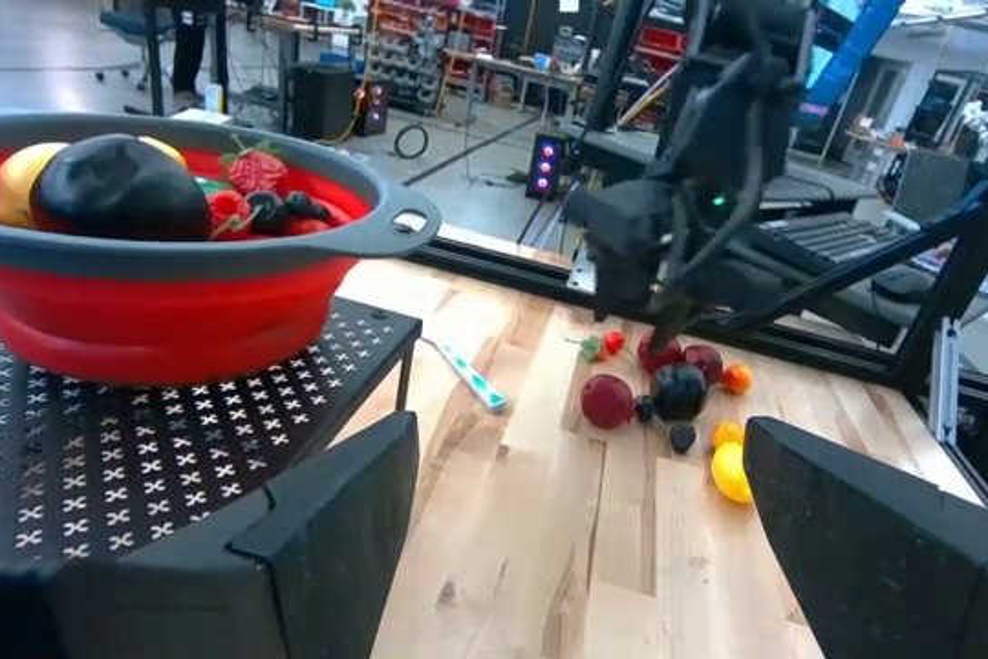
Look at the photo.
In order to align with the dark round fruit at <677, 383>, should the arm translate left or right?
Right
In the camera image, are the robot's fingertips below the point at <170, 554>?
No
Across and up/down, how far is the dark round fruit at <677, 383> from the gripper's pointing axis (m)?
Right by 0.104m, then down by 0.139m
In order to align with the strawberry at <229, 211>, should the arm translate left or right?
Left
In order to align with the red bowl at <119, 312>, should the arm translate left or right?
Left
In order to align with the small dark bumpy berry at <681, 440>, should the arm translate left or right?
Right
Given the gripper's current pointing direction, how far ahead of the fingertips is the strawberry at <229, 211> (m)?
0.161m
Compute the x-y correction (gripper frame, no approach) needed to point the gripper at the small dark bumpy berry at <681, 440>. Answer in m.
Right by 0.099m, then down by 0.164m
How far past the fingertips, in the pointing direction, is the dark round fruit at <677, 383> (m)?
0.329m
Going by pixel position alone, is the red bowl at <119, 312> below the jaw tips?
No
